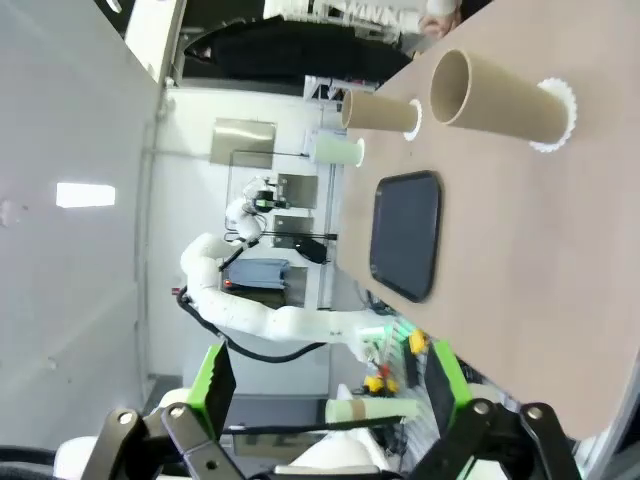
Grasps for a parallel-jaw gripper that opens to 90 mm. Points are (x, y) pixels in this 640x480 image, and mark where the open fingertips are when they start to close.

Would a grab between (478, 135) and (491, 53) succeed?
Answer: Yes

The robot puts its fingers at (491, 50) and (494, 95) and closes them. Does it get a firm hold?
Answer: No

